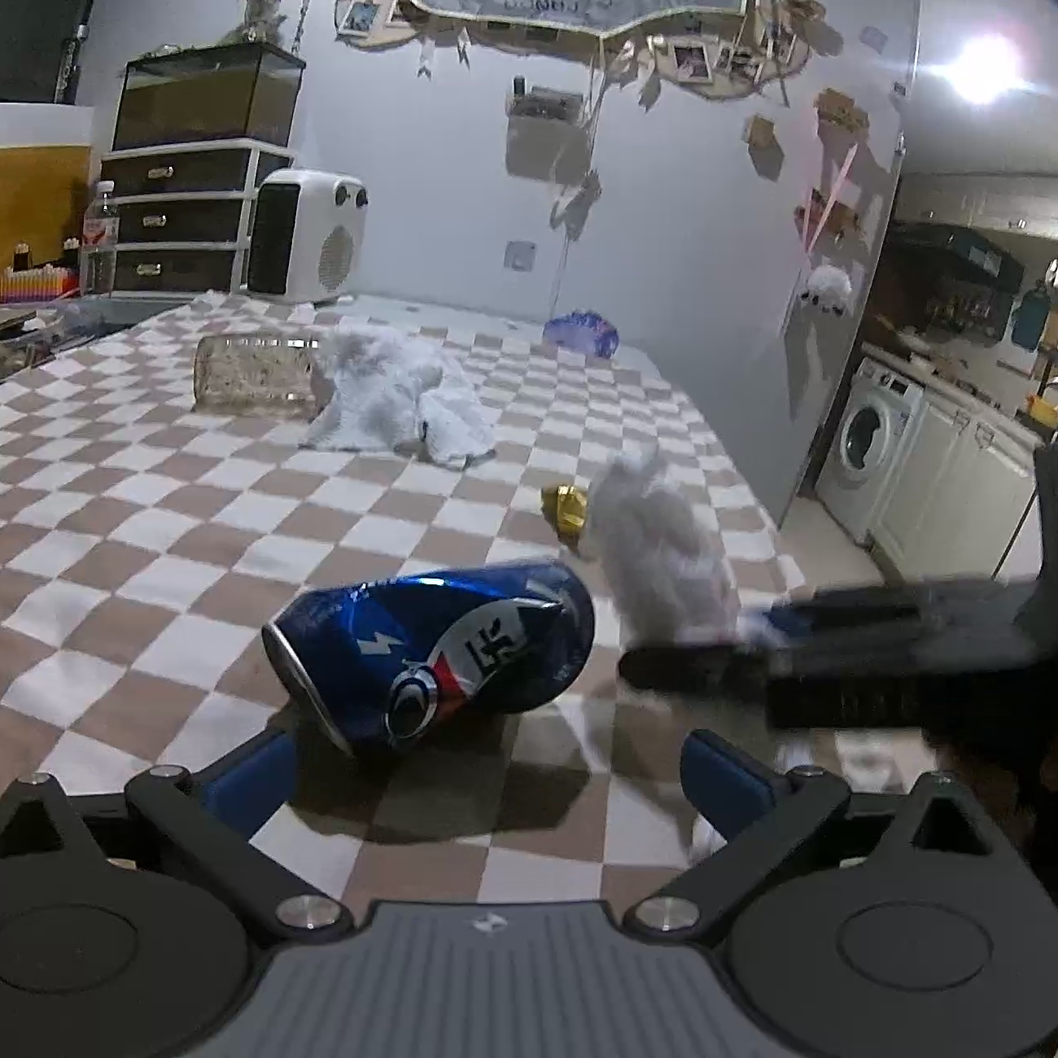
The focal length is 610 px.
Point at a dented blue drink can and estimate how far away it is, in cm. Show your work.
Position in the image: (433, 649)
Opposite edges: (419, 574), (443, 721)
Span in pixels = sqrt((443 - 419)^2 + (721 - 574)^2) = 149 px
Physical span: about 4.1 cm
Distance = focal length * physical span / span in pixels = 610 * 4.1 / 149 = 16.8 cm
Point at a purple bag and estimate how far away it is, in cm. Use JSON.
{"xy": [584, 331], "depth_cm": 81.2}
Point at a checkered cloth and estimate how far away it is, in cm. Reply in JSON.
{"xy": [80, 522], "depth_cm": 28.3}
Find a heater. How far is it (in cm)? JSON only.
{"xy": [306, 237], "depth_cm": 75.4}
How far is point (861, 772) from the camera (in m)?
0.231
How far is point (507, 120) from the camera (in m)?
0.850
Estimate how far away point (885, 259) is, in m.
2.426
